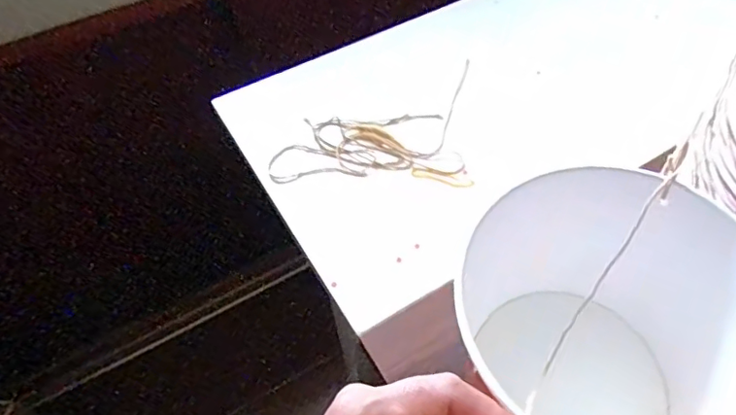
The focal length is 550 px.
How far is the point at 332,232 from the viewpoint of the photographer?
0.457 m

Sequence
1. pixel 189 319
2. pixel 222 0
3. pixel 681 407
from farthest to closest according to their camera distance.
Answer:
pixel 222 0
pixel 189 319
pixel 681 407

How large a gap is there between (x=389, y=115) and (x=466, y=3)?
0.669 ft

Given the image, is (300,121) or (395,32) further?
(395,32)

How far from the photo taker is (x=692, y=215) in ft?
0.991

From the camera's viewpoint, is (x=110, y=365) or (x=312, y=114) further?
(x=312, y=114)

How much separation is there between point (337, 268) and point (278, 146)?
0.472 feet

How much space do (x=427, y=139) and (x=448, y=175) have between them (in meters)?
0.044

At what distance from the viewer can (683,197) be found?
0.302 metres

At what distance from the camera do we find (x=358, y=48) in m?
0.587

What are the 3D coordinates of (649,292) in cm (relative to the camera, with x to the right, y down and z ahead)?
(18.4, 5.5, 35.4)

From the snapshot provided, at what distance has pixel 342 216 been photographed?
46.8cm

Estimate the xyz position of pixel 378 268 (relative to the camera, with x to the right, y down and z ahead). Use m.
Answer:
(0.008, 0.047, 0.433)

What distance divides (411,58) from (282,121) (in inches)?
6.01

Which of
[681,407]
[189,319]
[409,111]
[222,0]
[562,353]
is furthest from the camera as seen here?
[222,0]

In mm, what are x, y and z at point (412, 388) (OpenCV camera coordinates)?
(18, 72, 224)

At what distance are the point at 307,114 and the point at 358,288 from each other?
0.651 ft

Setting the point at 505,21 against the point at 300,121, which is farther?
the point at 505,21

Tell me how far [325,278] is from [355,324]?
0.046 m

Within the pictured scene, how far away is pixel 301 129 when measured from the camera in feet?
1.731

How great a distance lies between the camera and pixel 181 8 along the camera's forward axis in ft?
2.173

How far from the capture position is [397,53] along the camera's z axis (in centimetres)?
58.0

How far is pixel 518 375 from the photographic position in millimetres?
385
